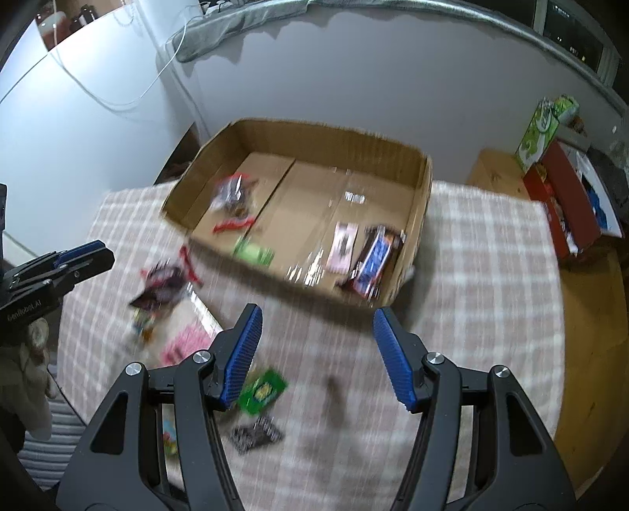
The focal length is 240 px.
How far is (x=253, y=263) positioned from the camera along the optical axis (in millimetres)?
184

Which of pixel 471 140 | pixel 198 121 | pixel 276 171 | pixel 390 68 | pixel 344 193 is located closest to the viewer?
pixel 344 193

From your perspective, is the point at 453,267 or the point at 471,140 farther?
the point at 471,140

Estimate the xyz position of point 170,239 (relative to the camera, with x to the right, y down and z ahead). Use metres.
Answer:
(-0.199, -0.013, 0.289)

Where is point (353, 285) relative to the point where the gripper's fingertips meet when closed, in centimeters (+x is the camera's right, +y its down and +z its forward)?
(3.2, -0.5, 7.9)

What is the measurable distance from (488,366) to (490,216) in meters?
0.17

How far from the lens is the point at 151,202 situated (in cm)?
33.0

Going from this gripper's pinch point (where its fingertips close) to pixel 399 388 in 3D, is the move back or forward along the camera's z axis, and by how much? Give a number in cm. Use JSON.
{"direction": "back", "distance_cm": 5.6}

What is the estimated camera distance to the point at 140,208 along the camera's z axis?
32.9 cm

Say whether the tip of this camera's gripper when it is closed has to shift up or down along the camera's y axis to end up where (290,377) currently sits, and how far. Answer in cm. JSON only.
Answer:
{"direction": "down", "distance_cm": 8.0}

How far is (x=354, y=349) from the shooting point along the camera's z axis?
20.2 cm

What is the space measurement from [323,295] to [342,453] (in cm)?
14.8

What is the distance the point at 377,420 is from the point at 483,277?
0.18 m

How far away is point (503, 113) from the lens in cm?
45.8

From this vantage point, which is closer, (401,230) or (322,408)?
(322,408)

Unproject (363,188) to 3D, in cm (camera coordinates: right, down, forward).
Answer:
(5.4, -6.8, 26.8)

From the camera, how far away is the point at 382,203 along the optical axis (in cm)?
25.6

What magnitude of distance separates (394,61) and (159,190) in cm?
58.8

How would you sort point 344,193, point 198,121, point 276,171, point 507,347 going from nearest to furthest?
point 507,347 → point 344,193 → point 276,171 → point 198,121

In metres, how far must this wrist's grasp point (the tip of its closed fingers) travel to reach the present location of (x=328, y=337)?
0.09

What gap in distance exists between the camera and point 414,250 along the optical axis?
16.8cm

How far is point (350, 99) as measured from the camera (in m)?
0.57

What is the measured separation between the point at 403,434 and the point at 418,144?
2.444ft

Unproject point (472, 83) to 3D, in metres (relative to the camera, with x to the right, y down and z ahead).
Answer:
(0.410, -0.431, 0.421)

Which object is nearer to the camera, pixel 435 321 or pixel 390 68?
pixel 435 321

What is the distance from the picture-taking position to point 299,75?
51.8 centimetres

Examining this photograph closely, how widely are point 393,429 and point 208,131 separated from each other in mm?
910
